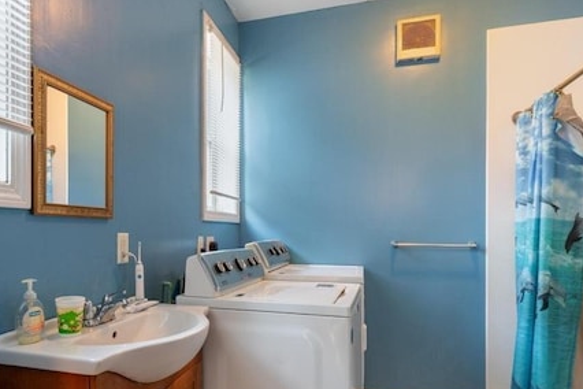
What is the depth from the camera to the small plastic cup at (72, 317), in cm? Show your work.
Edge pixels: (70, 295), (70, 334)
Physical size across the view ~ 11.1 cm
Size in pixels = 334 - 295 = 39 px
Focal length ~ 380 px
Distance from the camera = focal length * physical size / size in pixels = 380 * 11.1 / 39 = 108.2 cm
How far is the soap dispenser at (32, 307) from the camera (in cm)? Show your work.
Edge pixels: (33, 278), (29, 343)
Physical size across the view ~ 17.1 cm
Size in pixels = sqrt((33 - 29)**2 + (343 - 278)**2) = 65 px
Distance from the camera = focal length * physical size / size in pixels = 380 * 17.1 / 65 = 100.0 cm
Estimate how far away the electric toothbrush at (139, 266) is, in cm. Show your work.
Edge pixels: (140, 241), (139, 299)
Physical size across the view ~ 22.9 cm
Size in pixels = sqrt((140 - 139)**2 + (299 - 241)**2) = 58 px
Distance from the camera = focal length * physical size / size in pixels = 380 * 22.9 / 58 = 150.0 cm
